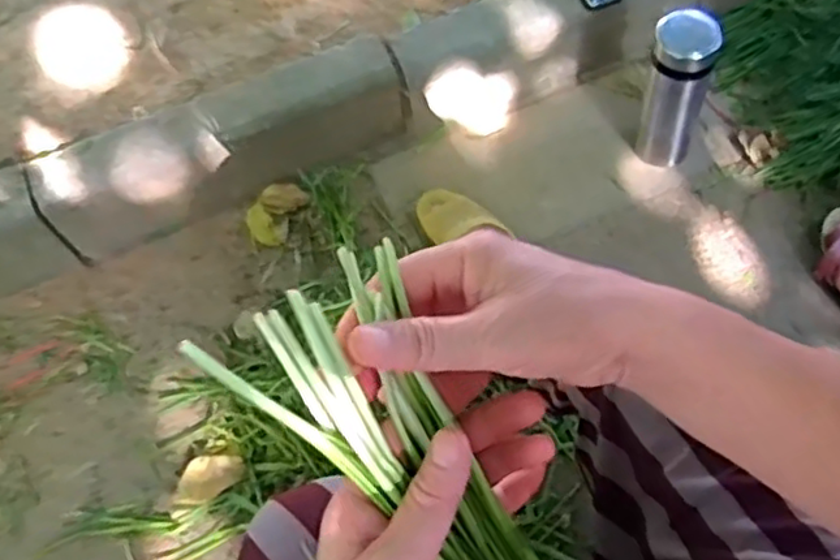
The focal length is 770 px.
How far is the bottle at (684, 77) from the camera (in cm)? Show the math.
Edges: (694, 8), (667, 167)
Actual size ≈ 22.6 cm
Size in pixels = √((694 − 667)² + (167 − 8)²) = 161 px
Depth = focal length × actual size ÷ size in pixels = 770 × 22.6 ÷ 161 = 108.1 cm
